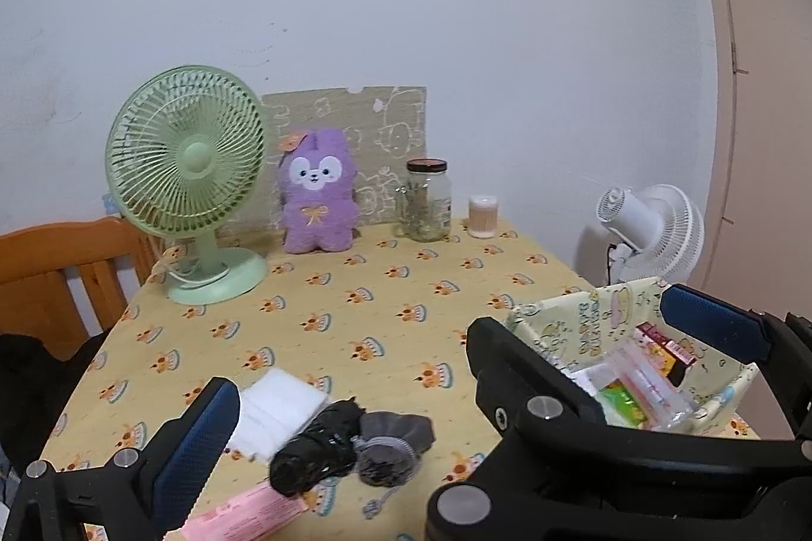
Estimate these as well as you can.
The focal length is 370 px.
Tell me which is wider in reality: the pink packet or the purple plush toy.
=> purple plush toy
Does moving the white cloth seen at column 279, row 405 to where the purple plush toy is mean moving it farther from the camera or closer to the camera?
=> farther
Direction check: does moving the purple plush toy to the green desk fan mean going left or right in the image?
=> left
Versus the purple plush toy, is the green desk fan closer or farther in camera depth?
=> closer
Is the white cloth seen at column 279, row 405 down or up from the pink packet, going by the image?
=> up
